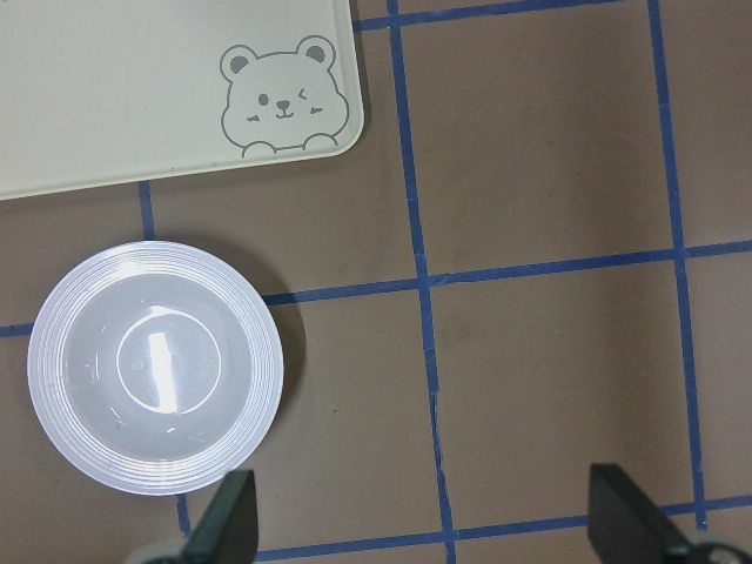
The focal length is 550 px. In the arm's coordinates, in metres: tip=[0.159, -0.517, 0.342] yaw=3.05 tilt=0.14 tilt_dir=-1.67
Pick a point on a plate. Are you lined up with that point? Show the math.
Plate: at (155, 349)
Where the gripper would land: (393, 355)
Error right in the picture ≈ -0.216 m
Error up in the picture ≈ 0.010 m
Picture right, in the arm's axes = (cos(yaw), sin(yaw)) = (cos(3.05), sin(3.05)) = (-0.996, 0.091)
Picture up, in the arm's axes = (-sin(yaw), cos(yaw)) = (-0.091, -0.996)
Move = error right · picture right + error up · picture up = -0.216 · (-0.996, 0.091) + 0.010 · (-0.091, -0.996) = (0.214, -0.030) m
Goal = tip + move = (0.159, -0.517) + (0.214, -0.030) = (0.373, -0.547) m
Distance to move = √(0.214² + (-0.030)²) = 0.216 m
Lined up (within 0.02 m)? 0.216 ≥ 0.02, so no
